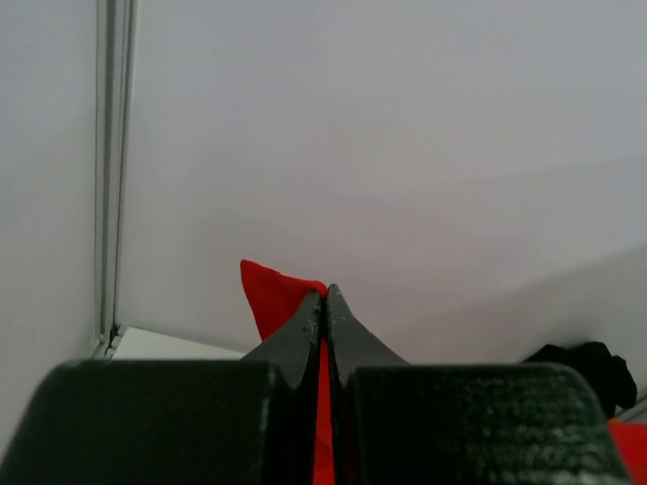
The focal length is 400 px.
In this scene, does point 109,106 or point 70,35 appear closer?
point 70,35

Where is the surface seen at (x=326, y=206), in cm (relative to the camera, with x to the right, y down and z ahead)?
(0.5, -5.7, 62.9)

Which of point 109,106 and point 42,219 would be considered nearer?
point 42,219

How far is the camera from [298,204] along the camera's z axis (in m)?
0.63

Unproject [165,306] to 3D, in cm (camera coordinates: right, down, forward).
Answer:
(-30.7, 12.4, 77.4)

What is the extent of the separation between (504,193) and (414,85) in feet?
0.74

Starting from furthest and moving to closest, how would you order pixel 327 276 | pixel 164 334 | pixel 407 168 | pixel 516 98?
1. pixel 164 334
2. pixel 327 276
3. pixel 407 168
4. pixel 516 98

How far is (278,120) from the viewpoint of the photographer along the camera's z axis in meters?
0.55

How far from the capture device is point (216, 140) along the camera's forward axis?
0.57 meters

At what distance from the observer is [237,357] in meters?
0.83

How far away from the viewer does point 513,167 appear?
580mm

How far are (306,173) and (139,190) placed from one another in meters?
0.27

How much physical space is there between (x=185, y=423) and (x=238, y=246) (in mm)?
665

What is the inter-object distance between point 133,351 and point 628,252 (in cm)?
91.1

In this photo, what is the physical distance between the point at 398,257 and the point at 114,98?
486mm

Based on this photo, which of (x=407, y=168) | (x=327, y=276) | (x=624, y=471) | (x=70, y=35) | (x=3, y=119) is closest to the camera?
(x=624, y=471)

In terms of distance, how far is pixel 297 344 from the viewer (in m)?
0.09

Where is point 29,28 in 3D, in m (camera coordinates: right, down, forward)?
(-0.272, -0.198, 0.369)

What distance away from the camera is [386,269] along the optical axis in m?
0.70

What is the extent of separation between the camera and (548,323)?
778 millimetres

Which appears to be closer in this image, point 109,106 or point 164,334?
point 109,106

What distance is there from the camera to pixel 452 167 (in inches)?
22.96

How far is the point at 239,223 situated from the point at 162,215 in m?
0.13
